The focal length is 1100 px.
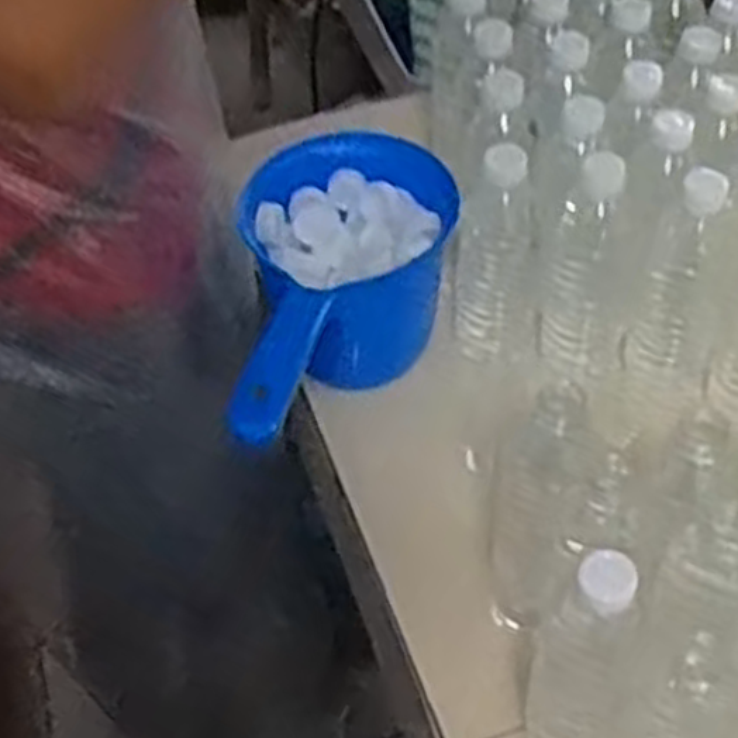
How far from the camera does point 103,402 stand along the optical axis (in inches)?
37.13

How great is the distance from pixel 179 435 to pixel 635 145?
519 mm

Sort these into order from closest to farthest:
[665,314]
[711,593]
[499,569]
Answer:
[711,593], [499,569], [665,314]

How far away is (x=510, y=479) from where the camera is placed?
0.679m

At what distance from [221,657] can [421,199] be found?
2.114 feet

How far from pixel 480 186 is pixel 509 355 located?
15.3cm

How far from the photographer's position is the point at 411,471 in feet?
2.848

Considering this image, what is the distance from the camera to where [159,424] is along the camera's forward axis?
1.023 metres

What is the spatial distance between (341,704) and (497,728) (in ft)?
2.178

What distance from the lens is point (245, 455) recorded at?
108.5cm

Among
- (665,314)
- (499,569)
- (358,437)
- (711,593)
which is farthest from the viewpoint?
(358,437)

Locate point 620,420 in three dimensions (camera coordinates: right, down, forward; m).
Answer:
(0.186, 0.038, 0.802)

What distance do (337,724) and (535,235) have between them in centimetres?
74.6

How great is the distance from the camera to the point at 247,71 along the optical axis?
235.9 centimetres

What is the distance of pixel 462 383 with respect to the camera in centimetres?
82.8

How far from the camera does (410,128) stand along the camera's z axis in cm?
92.4

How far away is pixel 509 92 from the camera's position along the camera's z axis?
2.456 ft

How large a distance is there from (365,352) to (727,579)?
324mm

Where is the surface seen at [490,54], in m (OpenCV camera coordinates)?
(0.085, -0.215, 0.774)

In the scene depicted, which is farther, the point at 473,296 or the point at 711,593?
the point at 473,296

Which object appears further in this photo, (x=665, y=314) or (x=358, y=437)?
(x=358, y=437)

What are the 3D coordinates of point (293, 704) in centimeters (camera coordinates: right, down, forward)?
(-8.6, 38.8, 124.6)
